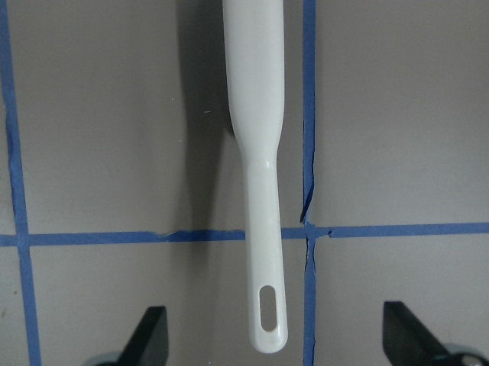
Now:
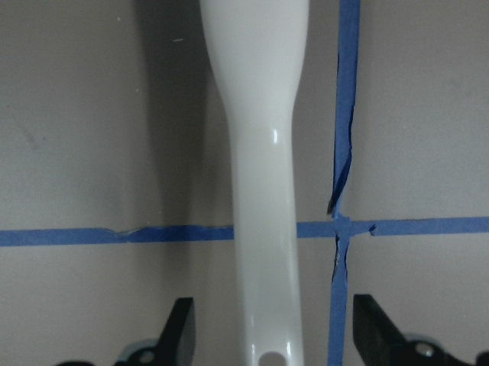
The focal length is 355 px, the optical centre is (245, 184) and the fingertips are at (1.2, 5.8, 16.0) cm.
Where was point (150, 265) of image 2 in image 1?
[180, 258]
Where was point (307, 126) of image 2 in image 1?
[285, 164]
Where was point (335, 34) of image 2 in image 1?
[301, 110]
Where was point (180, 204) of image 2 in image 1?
[203, 215]
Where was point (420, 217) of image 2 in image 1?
[361, 225]
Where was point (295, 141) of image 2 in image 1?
[278, 172]
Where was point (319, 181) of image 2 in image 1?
[294, 200]
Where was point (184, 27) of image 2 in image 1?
[211, 104]
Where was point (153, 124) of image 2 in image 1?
[189, 162]
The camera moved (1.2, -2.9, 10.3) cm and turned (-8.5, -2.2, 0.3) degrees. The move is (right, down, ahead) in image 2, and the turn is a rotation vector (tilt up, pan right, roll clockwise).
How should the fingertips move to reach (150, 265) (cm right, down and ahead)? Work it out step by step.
In image 1: (180, 258)
Lens distortion: small
With the camera's turn undone = (180, 258) rotated by (8.5, 2.2, -0.3) degrees = (195, 204)
Shift in y = 204 - 265 = -61 px
Pixels from centre = 204 - 184 = 20 px
Depth = (focal length * move down - pixels from centre * move ahead) / shift = (355 * (-2.9) - 20 * 10.3) / (-61) = (-1029.5 - 206) / (-61) = -1235.5 / (-61) = 20.3 cm
Right of the camera = (x - centre x) * depth / focal length = (150 - 245) * 20.3 / 355 = -5.4 cm
Down from the camera = (y - centre y) * depth / focal length = (265 - 184) * 20.3 / 355 = 4.6 cm
From the fingertips = (right, down, depth) - fingertips = (-5.4, 4.6, 20.3) - (1.2, 5.8, 16.0) = (-6.6, -1.2, 4.3) cm
If I closed now, would that point be between the fingertips? no
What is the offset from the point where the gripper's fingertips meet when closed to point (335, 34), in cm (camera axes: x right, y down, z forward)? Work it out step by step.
In image 1: (301, 110)
Lens distortion: small
With the camera's turn undone = (301, 110) rotated by (8.5, 2.2, -0.3) degrees = (317, 52)
Shift in x = 317 - 335 = -18 px
Pixels from centre = 317 - 245 = 72 px
Depth = (focal length * move right - pixels from centre * move ahead) / shift = (355 * 1.2 - 72 * 10.3) / (-18) = (426 - 741.6) / (-18) = -315.6 / (-18) = 17.5 cm
Right of the camera = (x - centre x) * depth / focal length = (335 - 245) * 17.5 / 355 = 4.4 cm
Down from the camera = (y - centre y) * depth / focal length = (34 - 184) * 17.5 / 355 = -7.4 cm
From the fingertips = (right, down, depth) - fingertips = (4.4, -7.4, 17.5) - (1.2, 5.8, 16.0) = (3.2, -13.2, 1.5) cm
If I closed now, would that point be between the fingertips? no
